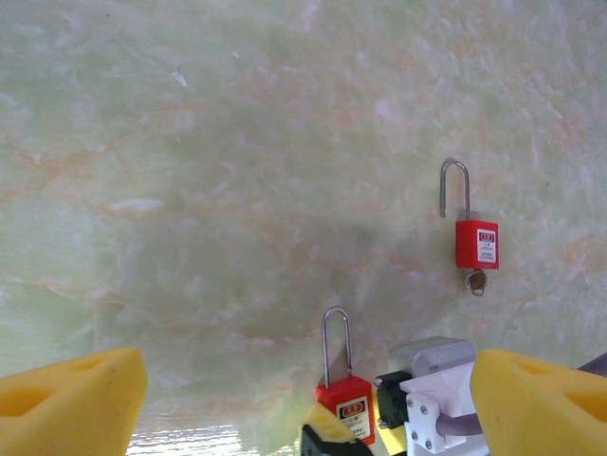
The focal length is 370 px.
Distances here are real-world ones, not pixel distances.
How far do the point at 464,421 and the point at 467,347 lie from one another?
0.06 meters

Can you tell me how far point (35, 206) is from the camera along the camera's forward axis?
20.3cm

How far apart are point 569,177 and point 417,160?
266mm

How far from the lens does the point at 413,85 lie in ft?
1.14

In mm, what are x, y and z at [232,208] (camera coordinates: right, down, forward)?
(-49, -13, 257)

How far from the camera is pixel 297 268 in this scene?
0.28 metres

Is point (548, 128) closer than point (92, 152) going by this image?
No

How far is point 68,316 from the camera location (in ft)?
0.68

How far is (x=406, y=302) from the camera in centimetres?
32.7

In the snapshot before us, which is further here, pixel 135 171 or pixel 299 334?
pixel 299 334

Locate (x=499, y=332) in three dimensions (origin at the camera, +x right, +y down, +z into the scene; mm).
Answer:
(204, 109, 386)

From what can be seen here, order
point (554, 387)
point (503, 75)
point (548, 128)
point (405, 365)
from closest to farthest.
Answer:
point (554, 387) < point (405, 365) < point (503, 75) < point (548, 128)

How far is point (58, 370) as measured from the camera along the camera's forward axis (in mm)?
75

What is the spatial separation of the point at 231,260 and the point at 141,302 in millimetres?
62

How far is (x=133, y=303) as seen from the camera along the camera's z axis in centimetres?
22.4

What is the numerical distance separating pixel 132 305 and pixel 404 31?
0.33m

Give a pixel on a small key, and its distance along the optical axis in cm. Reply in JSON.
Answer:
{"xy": [476, 281], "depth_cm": 36.2}

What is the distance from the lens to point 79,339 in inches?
8.22
